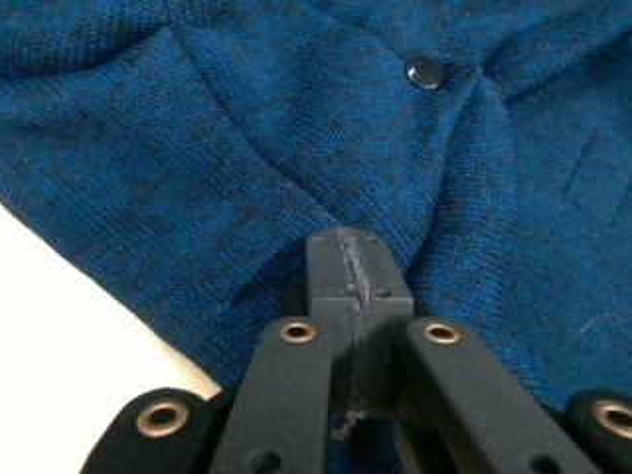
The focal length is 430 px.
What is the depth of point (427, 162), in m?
0.12
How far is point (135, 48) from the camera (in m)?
0.12
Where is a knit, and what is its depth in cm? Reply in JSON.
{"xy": [184, 149], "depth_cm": 12.0}
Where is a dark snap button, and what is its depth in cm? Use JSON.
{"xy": [423, 74], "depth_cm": 13.7}
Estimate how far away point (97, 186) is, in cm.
11.6
